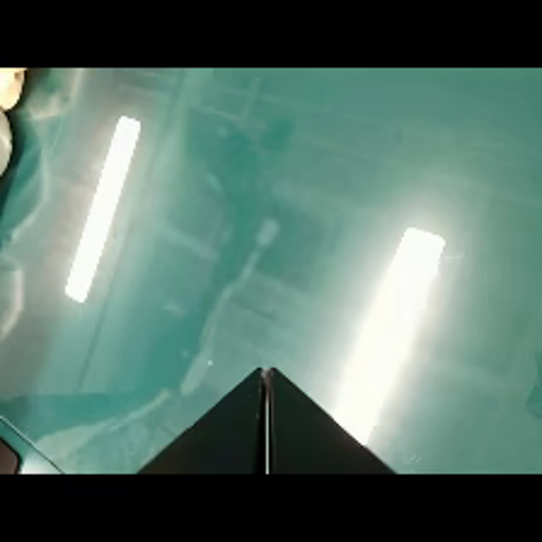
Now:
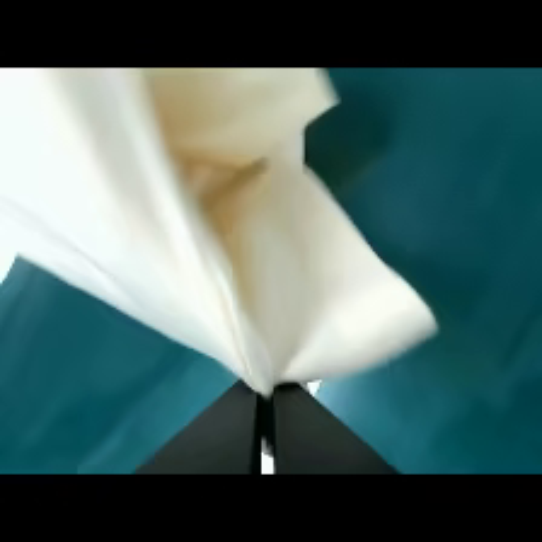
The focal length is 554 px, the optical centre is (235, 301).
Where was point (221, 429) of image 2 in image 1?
on the gripper
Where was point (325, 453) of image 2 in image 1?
on the gripper
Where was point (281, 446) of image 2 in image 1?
on the gripper
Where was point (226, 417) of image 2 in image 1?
on the gripper
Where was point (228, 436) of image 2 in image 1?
on the gripper
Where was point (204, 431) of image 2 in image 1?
on the gripper
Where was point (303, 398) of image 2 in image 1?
on the gripper
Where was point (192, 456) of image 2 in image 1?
on the gripper
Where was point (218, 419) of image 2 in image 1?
on the gripper
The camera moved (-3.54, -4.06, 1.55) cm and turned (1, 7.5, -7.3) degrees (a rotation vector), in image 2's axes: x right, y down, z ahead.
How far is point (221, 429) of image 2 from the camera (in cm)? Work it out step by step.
Same point in image 1: it moves with the camera, so can't triangulate
Estimated depth ≈ 12.2 cm
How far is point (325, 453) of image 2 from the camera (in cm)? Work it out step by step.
Same point in image 1: it moves with the camera, so can't triangulate
Estimated depth ≈ 11.0 cm
